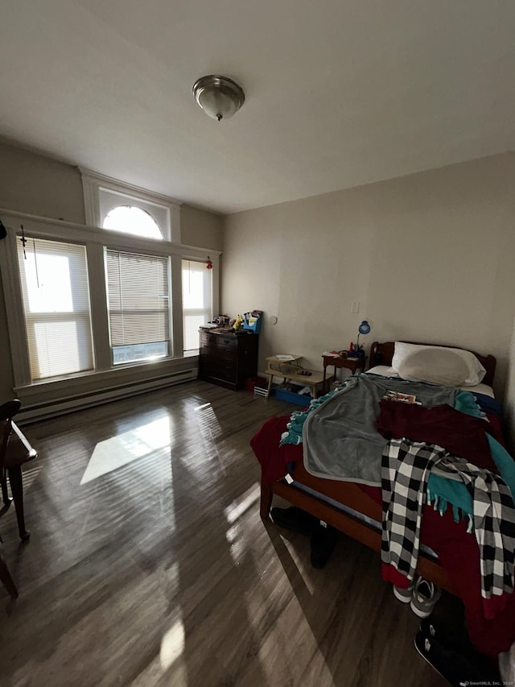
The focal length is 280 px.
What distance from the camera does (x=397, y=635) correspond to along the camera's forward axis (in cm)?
116

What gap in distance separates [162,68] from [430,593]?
300 centimetres

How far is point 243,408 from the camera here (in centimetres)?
342

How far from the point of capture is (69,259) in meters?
3.06

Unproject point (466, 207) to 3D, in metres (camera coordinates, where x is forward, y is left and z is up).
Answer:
(2.61, -1.98, 1.29)

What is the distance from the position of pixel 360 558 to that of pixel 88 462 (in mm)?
2113

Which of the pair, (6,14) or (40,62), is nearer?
(6,14)

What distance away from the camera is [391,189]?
2.99m

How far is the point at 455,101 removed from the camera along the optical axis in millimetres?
1778

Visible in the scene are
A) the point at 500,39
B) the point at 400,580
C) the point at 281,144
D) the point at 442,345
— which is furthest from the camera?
the point at 442,345

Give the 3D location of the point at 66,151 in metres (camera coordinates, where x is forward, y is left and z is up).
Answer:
(2.61, 1.81, 1.81)

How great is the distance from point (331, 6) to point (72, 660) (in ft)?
9.54

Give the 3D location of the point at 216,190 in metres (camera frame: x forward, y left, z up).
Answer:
(3.47, 0.51, 1.92)

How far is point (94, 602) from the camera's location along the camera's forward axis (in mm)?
1262

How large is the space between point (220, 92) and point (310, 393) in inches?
118

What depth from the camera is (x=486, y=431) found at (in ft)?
5.14

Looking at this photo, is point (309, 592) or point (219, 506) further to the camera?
point (219, 506)

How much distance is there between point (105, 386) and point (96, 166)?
2.47 meters

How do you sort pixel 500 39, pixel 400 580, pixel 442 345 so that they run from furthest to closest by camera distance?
pixel 442 345 → pixel 500 39 → pixel 400 580

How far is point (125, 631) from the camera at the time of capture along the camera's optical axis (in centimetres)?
116

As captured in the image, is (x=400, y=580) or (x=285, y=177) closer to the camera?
(x=400, y=580)

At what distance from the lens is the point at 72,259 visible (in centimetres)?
308

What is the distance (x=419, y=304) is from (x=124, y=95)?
3075 millimetres
